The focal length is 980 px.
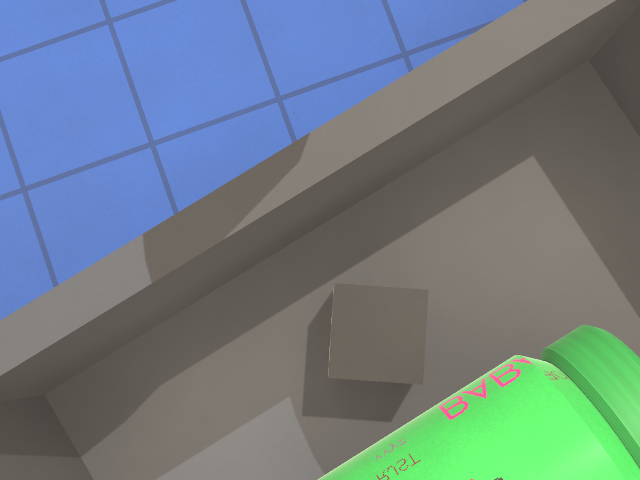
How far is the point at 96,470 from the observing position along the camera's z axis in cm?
26.8

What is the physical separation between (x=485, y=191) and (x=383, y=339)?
57mm

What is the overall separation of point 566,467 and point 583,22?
3.76 inches

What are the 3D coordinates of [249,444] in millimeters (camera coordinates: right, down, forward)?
(-19, 56, 269)

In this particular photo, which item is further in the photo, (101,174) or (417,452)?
(101,174)

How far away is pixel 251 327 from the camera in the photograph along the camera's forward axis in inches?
10.73

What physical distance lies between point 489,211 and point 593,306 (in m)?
0.04

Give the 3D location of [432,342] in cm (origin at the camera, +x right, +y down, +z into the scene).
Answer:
(3.1, 2.8, 27.2)

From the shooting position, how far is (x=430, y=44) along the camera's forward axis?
0.28 m

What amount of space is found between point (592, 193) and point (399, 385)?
0.252ft

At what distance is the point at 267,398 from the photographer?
0.27m

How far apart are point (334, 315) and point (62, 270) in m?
0.08

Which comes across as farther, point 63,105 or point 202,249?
point 63,105

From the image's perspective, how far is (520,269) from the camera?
274mm

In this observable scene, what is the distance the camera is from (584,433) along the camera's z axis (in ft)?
0.69

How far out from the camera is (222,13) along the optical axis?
0.938 feet

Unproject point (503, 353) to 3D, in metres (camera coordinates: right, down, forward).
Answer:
(0.051, 0.031, 0.271)

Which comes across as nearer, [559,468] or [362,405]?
[559,468]

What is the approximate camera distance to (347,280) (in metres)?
0.27

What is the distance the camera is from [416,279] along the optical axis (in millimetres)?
274

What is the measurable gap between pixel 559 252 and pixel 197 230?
11.7cm
